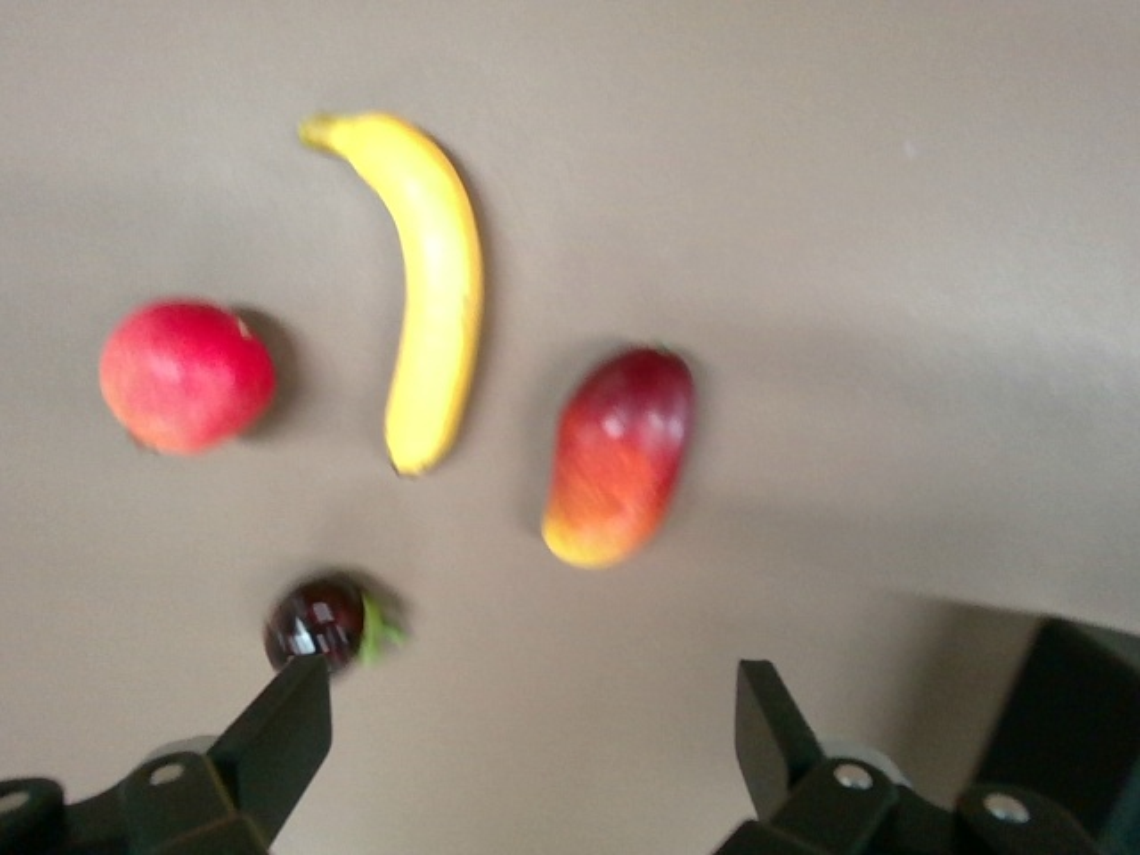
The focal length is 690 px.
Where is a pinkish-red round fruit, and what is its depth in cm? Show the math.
Position in the image: (184, 376)
Opposite edges: (129, 432), (240, 321)
Apparent size = √((240 - 129)² + (432 - 321)²) = 157 px
Real size ≈ 7.9 cm
Depth = focal length × real size / apparent size = 690 × 7.9 / 157 = 34.7 cm
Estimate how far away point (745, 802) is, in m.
0.434
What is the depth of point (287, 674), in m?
0.138
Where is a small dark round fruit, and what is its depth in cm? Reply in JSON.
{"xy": [321, 626], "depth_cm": 37.6}
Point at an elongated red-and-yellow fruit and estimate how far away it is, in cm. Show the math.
Position in the image: (620, 456)
Opposite edges: (602, 564), (638, 348)
Apparent size = √((638 - 602)² + (564 - 348)²) = 219 px
Real size ≈ 11.4 cm
Depth = focal length × real size / apparent size = 690 × 11.4 / 219 = 35.9 cm
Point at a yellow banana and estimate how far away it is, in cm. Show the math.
Position in the image: (426, 294)
Opposite edges: (370, 114), (458, 431)
Apparent size = √((458 - 370)² + (431 - 114)²) = 329 px
Real size ≈ 16.5 cm
Depth = focal length × real size / apparent size = 690 × 16.5 / 329 = 34.6 cm
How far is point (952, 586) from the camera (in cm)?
39.1
